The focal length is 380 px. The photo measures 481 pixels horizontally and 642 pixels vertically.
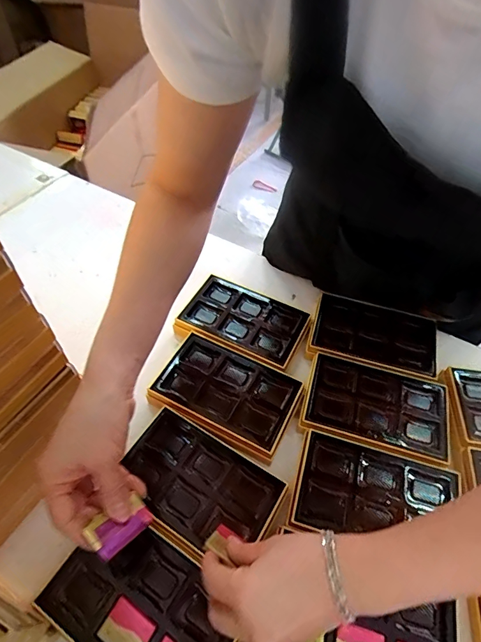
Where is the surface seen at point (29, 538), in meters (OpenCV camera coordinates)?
(-0.209, 0.216, 0.380)

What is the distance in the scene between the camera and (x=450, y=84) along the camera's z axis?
0.606 ft

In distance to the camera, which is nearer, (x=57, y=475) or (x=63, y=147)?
(x=57, y=475)

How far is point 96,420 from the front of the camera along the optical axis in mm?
294

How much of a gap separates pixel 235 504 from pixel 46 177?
2.314 ft

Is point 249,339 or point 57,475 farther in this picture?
point 249,339

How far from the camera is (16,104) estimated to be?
1.364m

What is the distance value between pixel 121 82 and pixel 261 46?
3.806ft

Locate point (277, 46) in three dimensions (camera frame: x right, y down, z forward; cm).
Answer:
(2.1, -15.5, 21.6)

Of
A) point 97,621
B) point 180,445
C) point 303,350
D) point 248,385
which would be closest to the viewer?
point 97,621

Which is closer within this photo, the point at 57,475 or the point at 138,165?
the point at 57,475

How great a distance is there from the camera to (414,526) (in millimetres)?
277

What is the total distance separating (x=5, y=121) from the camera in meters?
1.284

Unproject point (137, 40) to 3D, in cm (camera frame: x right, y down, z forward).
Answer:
(-48.5, -132.1, 180.8)

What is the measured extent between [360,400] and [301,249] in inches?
8.99

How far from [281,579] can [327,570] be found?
32 mm

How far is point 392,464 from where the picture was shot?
0.419 m

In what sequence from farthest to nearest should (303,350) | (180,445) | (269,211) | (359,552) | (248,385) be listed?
(269,211) → (303,350) → (248,385) → (180,445) → (359,552)

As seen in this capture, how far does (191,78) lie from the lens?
0.249 meters

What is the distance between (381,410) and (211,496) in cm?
22.1

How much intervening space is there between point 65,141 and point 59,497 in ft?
5.432

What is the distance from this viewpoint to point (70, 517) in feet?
0.956

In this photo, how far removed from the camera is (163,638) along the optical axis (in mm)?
318
